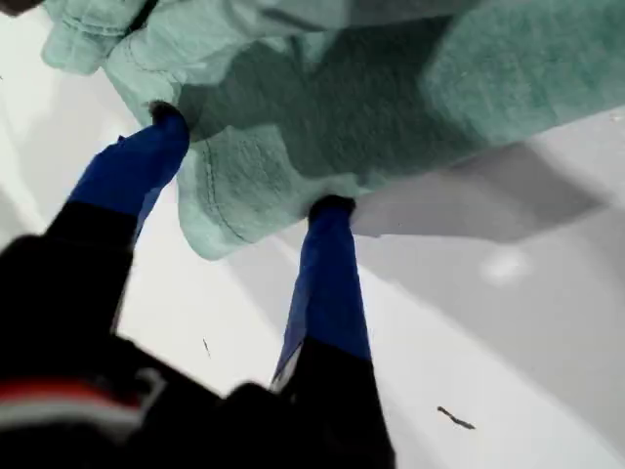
the surface at 624,331 distance from viewpoint	114 mm
distance camera to the surface at 622,181	101 mm
range to the surface at 623,330	113 mm
point-to-point distance the surface at 624,331–the surface at 622,181	37 mm
